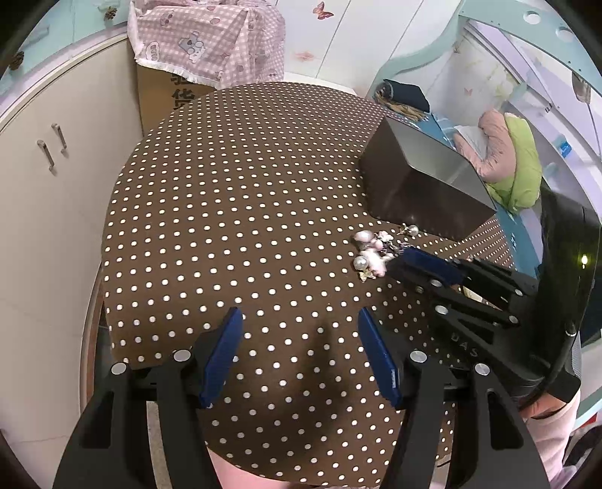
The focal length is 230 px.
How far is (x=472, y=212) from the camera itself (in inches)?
7.72

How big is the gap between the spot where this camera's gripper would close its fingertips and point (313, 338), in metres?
0.029

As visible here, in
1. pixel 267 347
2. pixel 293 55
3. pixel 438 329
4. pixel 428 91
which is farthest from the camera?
pixel 428 91

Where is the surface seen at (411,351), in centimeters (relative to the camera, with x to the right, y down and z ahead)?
(4.2, 3.9, 7.7)

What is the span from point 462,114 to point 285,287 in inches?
83.11

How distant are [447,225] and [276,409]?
23.7 centimetres

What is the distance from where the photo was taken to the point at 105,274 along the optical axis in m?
0.122

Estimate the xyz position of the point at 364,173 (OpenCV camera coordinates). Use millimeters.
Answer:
(69, -89, 244)

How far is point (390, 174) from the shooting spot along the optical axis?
18.8cm

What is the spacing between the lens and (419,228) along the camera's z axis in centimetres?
22.7

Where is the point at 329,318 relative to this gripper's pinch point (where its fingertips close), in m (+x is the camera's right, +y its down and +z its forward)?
(0.019, 0.011, 0.026)

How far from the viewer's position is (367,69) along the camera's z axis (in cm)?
117.0

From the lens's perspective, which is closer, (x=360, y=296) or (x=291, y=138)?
(x=360, y=296)

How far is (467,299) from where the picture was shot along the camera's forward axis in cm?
11.8

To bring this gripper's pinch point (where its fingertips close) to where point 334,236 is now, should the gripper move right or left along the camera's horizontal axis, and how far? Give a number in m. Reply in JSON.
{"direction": "right", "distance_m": 0.027}

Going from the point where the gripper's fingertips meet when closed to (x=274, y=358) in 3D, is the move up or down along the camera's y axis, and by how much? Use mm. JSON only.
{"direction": "down", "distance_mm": 31}

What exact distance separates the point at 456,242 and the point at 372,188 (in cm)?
13.6

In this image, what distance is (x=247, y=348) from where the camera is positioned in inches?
5.22

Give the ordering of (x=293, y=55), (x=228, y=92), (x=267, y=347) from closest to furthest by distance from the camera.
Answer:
(x=267, y=347) < (x=228, y=92) < (x=293, y=55)

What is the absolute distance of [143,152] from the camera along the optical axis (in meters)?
0.183

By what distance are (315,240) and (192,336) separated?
0.380 feet

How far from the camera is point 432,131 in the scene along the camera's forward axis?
121.9 centimetres

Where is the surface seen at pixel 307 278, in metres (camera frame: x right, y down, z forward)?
(0.004, 0.019, 0.168)

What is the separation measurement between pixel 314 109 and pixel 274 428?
38.0cm

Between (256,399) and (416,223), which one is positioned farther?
(416,223)

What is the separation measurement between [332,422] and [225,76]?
86.8 cm
